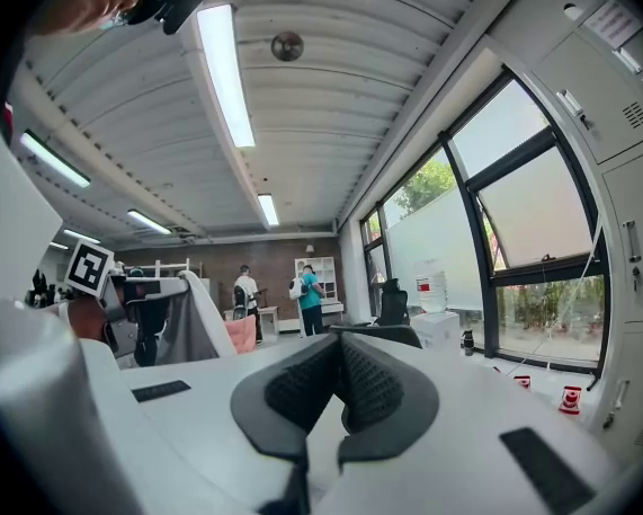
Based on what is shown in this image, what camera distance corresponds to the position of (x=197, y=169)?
7.848 ft

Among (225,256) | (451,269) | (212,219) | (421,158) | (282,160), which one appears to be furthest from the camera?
(225,256)

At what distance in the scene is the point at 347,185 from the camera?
11.210ft

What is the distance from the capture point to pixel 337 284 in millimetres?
5420

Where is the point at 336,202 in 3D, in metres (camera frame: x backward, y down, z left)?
(-4.158, -1.399, -0.362)

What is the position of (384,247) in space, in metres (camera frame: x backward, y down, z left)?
(-3.231, -0.194, -1.250)

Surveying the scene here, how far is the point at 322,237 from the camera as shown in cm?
560.3

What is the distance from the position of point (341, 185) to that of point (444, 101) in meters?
2.46

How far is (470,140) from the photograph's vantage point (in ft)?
3.99

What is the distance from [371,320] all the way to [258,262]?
146.36 inches

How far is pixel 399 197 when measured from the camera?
2772 mm

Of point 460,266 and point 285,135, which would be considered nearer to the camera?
point 460,266

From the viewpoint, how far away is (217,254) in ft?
16.84

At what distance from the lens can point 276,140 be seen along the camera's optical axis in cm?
206.4

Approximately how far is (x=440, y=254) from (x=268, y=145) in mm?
2845

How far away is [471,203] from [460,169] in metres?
0.41

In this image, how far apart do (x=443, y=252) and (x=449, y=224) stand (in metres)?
0.38

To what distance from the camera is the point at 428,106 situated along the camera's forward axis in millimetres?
1271

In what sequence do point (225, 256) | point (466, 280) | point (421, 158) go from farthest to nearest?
point (225, 256) > point (421, 158) > point (466, 280)

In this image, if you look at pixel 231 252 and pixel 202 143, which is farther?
pixel 231 252

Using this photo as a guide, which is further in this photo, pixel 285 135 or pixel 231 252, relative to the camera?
pixel 231 252

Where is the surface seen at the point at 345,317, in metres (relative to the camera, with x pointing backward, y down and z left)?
(-5.220, 1.895, -0.728)

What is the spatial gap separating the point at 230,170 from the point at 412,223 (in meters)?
3.23
